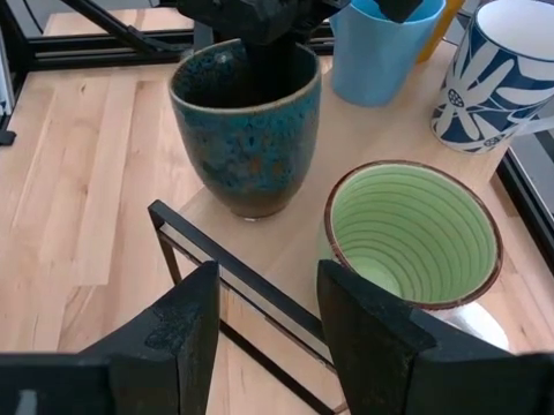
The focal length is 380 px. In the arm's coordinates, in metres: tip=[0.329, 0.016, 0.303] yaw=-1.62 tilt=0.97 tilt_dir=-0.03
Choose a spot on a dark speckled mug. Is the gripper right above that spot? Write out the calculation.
Dark speckled mug: at (223, 93)
Going straight down, the gripper lands at: (254, 412)
Error right in the image ≈ -0.021 m
Error up in the image ≈ 0.150 m
Image right, in the arm's axes = (cos(yaw), sin(yaw)) = (cos(-1.62), sin(-1.62)) = (-0.049, -0.999)
Image up, in the arm's axes = (-sin(yaw), cos(yaw)) = (0.999, -0.049)
Move = error right × image right + error up × image up = -0.021 × (-0.049, -0.999) + 0.150 × (0.999, -0.049) = (0.151, 0.014) m
Goal = tip + move = (0.329, 0.016) + (0.151, 0.014) = (0.480, 0.030) m
Distance to move = √(0.151² + 0.014²) = 0.152 m
Lined up (within 0.02 m)? 0.152 ≥ 0.02, so no
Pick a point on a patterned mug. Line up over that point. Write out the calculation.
Patterned mug: at (531, 47)
Going straight down, the gripper lands at: (254, 412)
Error right in the image ≈ 0.199 m
Error up in the image ≈ 0.202 m
Image right, in the arm's axes = (cos(yaw), sin(yaw)) = (cos(-1.62), sin(-1.62)) = (-0.049, -0.999)
Image up, in the arm's axes = (-sin(yaw), cos(yaw)) = (0.999, -0.049)
Move = error right × image right + error up × image up = 0.199 × (-0.049, -0.999) + 0.202 × (0.999, -0.049) = (0.192, -0.209) m
Goal = tip + move = (0.329, 0.016) + (0.192, -0.209) = (0.521, -0.193) m
Distance to move = √(0.192² + (-0.209)²) = 0.284 m
Lined up to begin with (within 0.02 m)? 0.284 ≥ 0.02, so no
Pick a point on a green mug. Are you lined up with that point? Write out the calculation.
Green mug: at (410, 232)
Going straight down, the gripper lands at: (254, 412)
Error right in the image ≈ 0.094 m
Error up in the image ≈ 0.075 m
Image right, in the arm's axes = (cos(yaw), sin(yaw)) = (cos(-1.62), sin(-1.62)) = (-0.049, -0.999)
Image up, in the arm's axes = (-sin(yaw), cos(yaw)) = (0.999, -0.049)
Move = error right × image right + error up × image up = 0.094 × (-0.049, -0.999) + 0.075 × (0.999, -0.049) = (0.070, -0.098) m
Goal = tip + move = (0.329, 0.016) + (0.070, -0.098) = (0.399, -0.082) m
Distance to move = √(0.070² + (-0.098)²) = 0.120 m
Lined up (within 0.02 m)? 0.120 ≥ 0.02, so no
